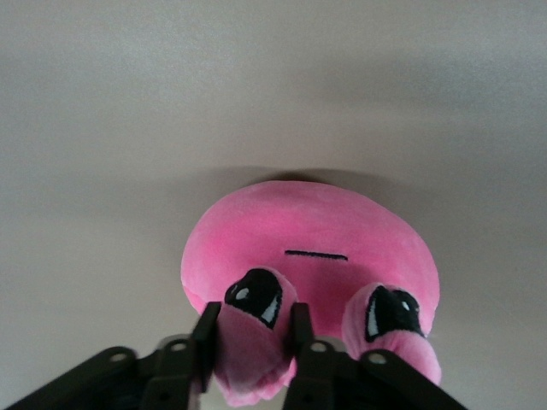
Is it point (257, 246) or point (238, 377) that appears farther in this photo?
point (257, 246)

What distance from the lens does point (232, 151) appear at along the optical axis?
0.29 metres

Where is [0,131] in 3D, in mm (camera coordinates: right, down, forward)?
(-245, -69, 292)

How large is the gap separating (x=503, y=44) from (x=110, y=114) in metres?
0.31

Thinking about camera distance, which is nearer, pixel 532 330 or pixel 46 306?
pixel 532 330

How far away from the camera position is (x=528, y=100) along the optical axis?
0.26 m

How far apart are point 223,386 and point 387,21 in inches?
10.10

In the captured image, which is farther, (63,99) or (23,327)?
(23,327)

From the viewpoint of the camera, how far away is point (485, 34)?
0.24m

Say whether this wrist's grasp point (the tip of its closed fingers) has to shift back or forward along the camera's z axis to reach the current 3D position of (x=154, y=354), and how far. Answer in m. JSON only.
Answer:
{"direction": "back", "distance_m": 0.046}

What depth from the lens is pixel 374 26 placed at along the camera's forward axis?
242mm

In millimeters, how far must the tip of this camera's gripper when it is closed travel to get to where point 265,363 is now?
37

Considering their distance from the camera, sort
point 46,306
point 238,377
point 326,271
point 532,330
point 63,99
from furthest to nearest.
point 46,306 > point 532,330 > point 63,99 > point 326,271 > point 238,377

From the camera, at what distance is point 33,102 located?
0.28m

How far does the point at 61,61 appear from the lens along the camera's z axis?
266 millimetres

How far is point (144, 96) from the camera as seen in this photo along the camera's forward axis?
0.27 m

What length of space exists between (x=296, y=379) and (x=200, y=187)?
231 mm

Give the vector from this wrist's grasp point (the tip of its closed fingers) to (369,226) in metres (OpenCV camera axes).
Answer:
(0.065, -0.052, 0.029)

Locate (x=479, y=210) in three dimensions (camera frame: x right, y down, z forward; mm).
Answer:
(181, 2, 293)

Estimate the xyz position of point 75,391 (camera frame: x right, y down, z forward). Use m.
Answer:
(-0.057, 0.052, 0.093)

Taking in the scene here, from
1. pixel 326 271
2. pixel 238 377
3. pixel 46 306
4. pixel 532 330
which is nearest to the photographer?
pixel 238 377

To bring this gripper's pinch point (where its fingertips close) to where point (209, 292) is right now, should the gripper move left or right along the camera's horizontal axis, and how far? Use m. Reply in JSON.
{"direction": "left", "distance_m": 0.031}

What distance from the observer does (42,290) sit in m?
0.36

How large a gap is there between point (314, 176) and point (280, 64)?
0.312 ft

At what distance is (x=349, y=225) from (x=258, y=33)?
0.16 meters

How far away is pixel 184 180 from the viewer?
0.983ft

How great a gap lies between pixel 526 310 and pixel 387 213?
9.29 inches
